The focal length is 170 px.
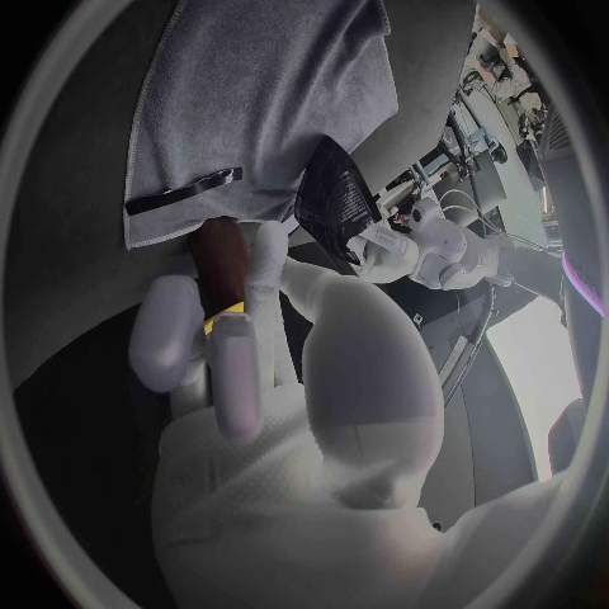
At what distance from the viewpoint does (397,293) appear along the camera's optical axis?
121.56 inches

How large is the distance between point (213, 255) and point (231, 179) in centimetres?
7.9

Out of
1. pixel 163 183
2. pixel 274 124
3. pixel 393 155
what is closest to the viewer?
pixel 163 183

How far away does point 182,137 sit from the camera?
0.095 m

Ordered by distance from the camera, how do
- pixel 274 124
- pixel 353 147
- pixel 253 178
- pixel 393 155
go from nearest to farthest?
1. pixel 274 124
2. pixel 253 178
3. pixel 353 147
4. pixel 393 155

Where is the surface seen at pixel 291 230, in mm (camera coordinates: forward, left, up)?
(429, 24, 155)

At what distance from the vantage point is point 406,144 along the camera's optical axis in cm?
31.7

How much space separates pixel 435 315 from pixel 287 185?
11.066 ft

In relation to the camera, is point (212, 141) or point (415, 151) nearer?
point (212, 141)

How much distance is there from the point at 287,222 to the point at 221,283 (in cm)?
22.9

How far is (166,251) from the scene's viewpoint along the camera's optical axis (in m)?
0.196

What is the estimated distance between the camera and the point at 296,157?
20.8 cm

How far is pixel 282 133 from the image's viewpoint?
157 millimetres

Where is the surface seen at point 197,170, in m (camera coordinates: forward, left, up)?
(0.133, 0.104, 0.108)

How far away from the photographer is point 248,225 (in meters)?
0.291

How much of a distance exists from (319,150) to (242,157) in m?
0.108

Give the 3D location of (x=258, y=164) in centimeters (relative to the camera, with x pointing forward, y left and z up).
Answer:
(17.9, 5.2, 13.8)

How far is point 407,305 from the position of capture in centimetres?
296.4

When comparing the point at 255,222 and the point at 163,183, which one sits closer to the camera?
the point at 163,183

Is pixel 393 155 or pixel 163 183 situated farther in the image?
pixel 393 155

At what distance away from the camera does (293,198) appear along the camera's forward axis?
27.6 cm

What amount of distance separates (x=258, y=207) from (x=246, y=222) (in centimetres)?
4.4

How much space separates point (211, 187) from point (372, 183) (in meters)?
0.493
